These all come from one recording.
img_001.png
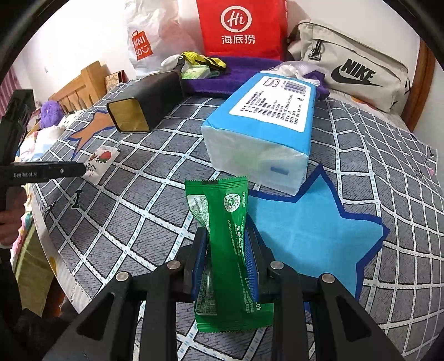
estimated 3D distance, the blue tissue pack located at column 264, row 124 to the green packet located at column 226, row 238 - 87 millimeters
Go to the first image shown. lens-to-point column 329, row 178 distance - 157 millimeters
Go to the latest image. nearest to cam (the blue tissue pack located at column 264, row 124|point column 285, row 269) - point column 285, row 269
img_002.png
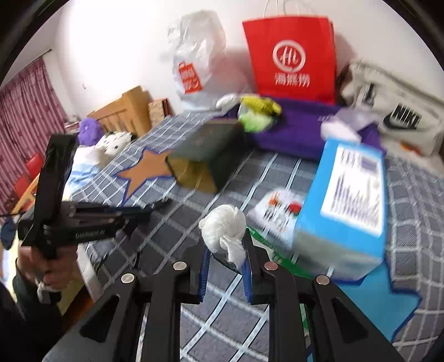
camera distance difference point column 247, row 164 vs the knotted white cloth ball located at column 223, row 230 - 168 millimeters
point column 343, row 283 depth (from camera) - 122 millimeters
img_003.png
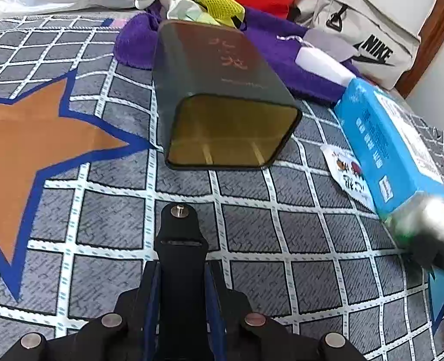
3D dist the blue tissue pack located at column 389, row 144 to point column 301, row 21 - 364 millimeters
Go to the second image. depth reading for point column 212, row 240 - 108 millimeters
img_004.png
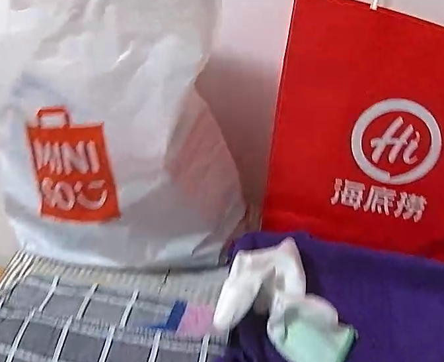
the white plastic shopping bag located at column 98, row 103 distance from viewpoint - 287 millimeters
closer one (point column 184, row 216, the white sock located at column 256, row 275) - the white sock located at column 256, row 275
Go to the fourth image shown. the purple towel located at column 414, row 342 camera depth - 333 millimeters
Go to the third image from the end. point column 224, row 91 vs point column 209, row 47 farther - point column 224, row 91
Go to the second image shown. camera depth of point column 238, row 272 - 158 millimeters
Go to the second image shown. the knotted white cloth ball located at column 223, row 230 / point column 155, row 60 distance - 918 millimeters
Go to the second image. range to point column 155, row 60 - 628 millimeters
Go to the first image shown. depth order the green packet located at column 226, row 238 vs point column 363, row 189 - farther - point column 363, row 189
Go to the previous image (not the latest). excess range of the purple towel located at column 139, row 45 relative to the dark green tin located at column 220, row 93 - 83 millimeters
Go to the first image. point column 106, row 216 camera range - 150 millimeters
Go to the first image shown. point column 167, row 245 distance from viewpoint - 131 millimeters
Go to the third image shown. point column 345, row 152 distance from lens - 256 millimeters
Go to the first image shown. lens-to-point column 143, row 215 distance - 147 millimeters
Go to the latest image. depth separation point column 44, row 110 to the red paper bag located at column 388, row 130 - 54 millimeters
